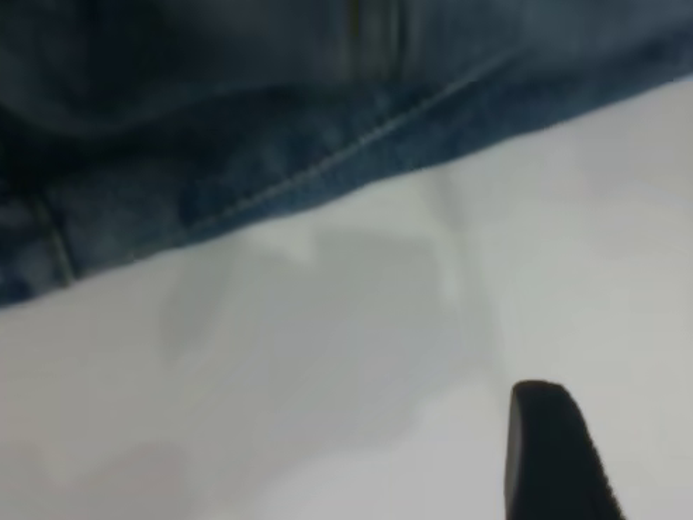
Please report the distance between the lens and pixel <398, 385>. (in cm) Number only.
19.3
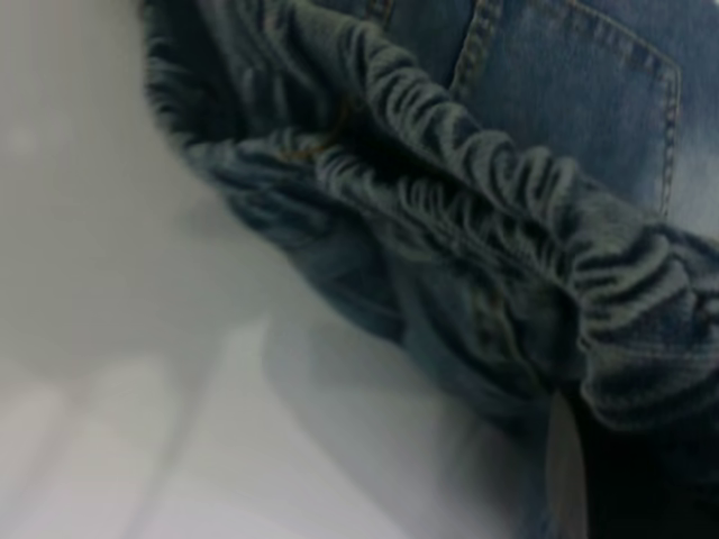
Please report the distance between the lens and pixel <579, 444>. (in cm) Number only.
10.7
